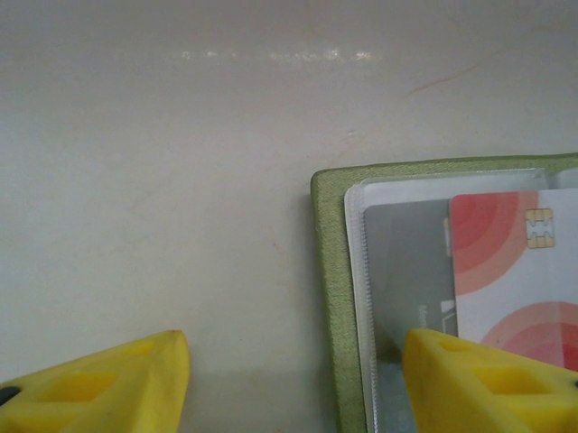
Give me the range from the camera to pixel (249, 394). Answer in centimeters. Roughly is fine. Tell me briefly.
The depth of pixel (249, 394) is 10cm.
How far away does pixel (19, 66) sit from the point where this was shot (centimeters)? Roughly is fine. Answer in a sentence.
The distance from the camera to pixel (19, 66) comes out to 10cm.
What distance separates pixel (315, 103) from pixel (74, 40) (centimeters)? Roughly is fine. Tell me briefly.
A string stretched from pixel (315, 103) to pixel (74, 40) would measure 7cm.
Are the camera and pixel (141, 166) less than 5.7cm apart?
no
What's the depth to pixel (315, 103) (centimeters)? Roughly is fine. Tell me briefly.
Pixel (315, 103) is at a depth of 11cm.
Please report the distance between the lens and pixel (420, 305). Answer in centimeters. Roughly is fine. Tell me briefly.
The estimated depth of pixel (420, 305) from the camera is 10cm.
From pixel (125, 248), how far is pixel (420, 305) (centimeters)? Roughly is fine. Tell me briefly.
Between pixel (125, 248) and pixel (420, 305), the distance is 8cm.
